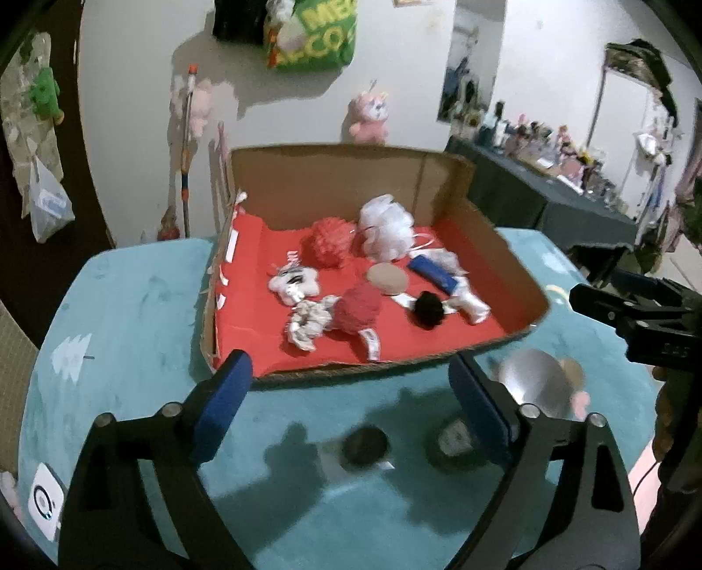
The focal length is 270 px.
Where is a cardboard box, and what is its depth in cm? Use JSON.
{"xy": [293, 185], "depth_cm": 36.5}
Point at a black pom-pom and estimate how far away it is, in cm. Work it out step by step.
Position in the image: (428, 305)
Opposite edges: (419, 324), (438, 296)
Size in the image = √((438 − 419)² + (324 − 296)²) = 34 px
Physical size ≈ 3.8 cm
Depth = focal length × physical size ÷ size in the image = 270 × 3.8 ÷ 34 = 30.2 cm
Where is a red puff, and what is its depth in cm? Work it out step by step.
Position in the image: (356, 309)
Opposite edges: (339, 299), (375, 318)
Size in the image = √((375 − 339)² + (318 − 299)²) = 41 px
Physical size ≈ 4.1 cm
Depth = focal length × physical size ÷ size in the image = 270 × 4.1 ÷ 41 = 27.0 cm
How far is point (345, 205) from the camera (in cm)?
40.5
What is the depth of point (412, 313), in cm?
31.2
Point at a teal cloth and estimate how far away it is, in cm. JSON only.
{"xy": [254, 499], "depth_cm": 15.2}
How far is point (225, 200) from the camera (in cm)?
115.8
